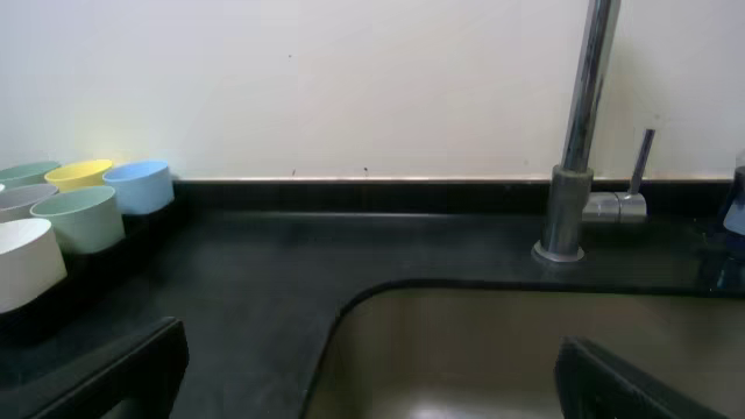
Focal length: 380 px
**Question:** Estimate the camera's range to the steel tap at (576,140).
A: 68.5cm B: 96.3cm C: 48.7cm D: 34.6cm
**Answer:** D

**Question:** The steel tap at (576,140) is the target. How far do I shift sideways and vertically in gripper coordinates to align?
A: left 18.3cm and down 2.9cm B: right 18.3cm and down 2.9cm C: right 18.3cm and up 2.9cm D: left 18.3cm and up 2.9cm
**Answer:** B

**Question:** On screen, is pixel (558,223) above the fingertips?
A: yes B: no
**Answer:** A

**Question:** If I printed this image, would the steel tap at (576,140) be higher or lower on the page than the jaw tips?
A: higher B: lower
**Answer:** A

